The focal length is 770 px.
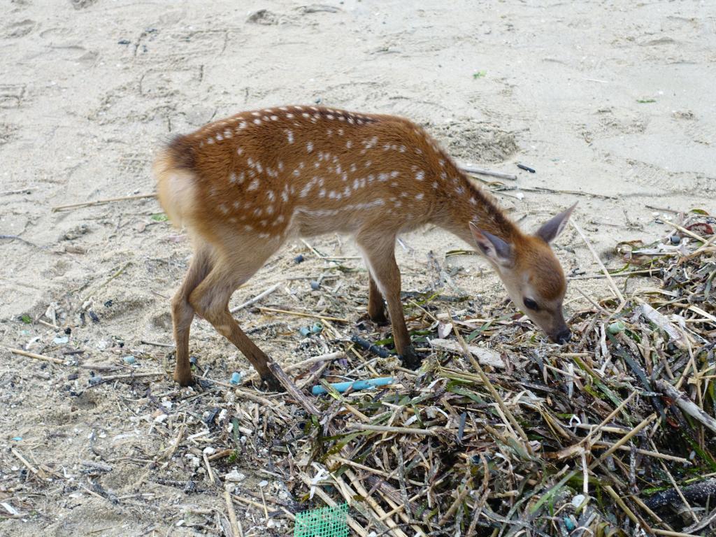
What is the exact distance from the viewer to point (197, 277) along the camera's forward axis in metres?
4.69

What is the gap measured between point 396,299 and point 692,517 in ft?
6.61

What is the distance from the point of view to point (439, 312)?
511 centimetres

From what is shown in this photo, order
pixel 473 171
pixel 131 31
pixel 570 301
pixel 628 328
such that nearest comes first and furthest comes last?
pixel 628 328, pixel 570 301, pixel 473 171, pixel 131 31

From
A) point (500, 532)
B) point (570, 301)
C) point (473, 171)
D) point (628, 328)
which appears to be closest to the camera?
point (500, 532)

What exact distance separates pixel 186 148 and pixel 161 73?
12.0ft

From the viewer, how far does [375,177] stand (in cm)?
468

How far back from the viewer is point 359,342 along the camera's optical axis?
4836 millimetres

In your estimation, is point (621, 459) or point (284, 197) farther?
point (284, 197)

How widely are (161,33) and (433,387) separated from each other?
579 cm

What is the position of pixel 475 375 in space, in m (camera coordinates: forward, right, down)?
(4.01, 0.61, 0.56)

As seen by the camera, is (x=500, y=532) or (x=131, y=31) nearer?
(x=500, y=532)

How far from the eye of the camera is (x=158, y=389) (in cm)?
442

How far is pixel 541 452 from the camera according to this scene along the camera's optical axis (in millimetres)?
3660

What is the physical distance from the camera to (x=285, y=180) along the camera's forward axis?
14.6 ft

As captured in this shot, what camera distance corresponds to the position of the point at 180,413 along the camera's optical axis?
4.22 meters

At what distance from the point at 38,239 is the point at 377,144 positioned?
2.68m

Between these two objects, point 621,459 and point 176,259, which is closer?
point 621,459

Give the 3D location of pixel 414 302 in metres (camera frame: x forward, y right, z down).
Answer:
(5.18, 0.38, 0.23)

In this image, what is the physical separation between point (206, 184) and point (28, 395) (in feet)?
4.96

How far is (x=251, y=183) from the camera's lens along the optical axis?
4.31m

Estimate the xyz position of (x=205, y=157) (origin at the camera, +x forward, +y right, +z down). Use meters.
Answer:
(4.27, -0.84, -0.62)

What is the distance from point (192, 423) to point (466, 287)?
217 cm
